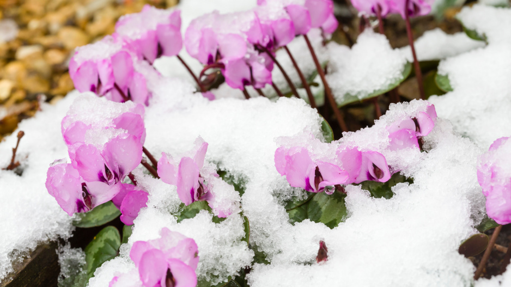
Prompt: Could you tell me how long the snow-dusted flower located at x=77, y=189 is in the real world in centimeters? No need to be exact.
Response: approximately 2 cm

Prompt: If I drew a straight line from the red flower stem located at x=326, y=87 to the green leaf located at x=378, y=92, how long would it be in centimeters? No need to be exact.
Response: approximately 2 cm

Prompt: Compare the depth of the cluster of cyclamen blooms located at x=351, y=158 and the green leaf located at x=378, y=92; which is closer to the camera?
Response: the cluster of cyclamen blooms

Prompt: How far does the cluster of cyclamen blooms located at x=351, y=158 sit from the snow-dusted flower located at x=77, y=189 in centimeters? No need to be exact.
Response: approximately 8 cm

